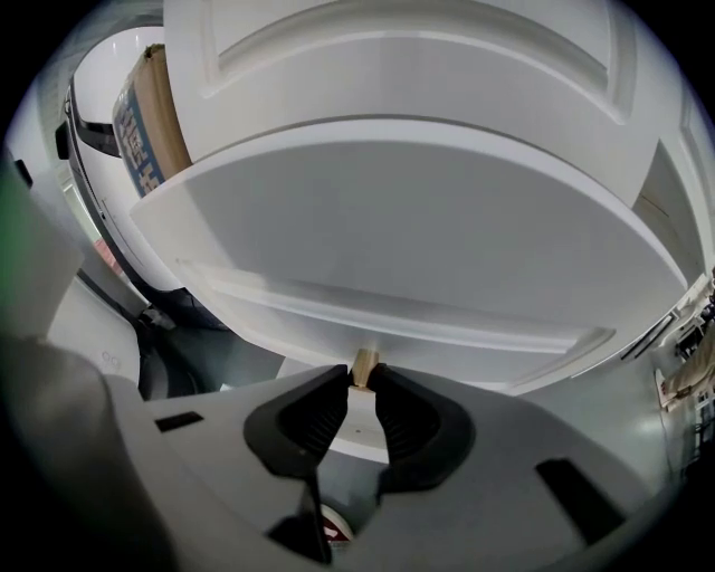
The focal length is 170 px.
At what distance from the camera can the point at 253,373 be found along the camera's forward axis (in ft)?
1.53

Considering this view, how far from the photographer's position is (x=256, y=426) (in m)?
0.04

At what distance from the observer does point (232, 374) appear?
17.83 inches

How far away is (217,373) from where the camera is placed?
448 mm

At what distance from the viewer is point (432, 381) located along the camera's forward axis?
7.9cm

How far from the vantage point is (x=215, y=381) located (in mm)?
431

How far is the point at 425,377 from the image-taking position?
8.5 centimetres
